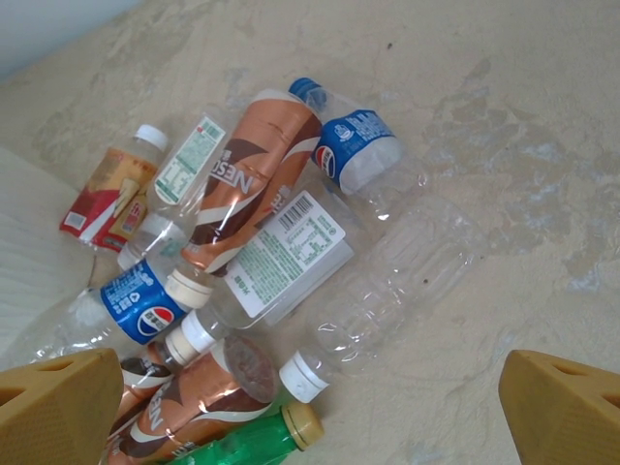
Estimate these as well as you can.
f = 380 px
Q: Copying the photo's arrangement of the green bottle near (263, 443) and the blue-capped bottle near (360, 154) onto a shelf, which side would the blue-capped bottle near (360, 154) occupy, right or left?
A: right
Q: Turned a quarter turn clockwise, would the blue-capped bottle near (360, 154) sit above the green bottle near (263, 443) in the picture?
A: no
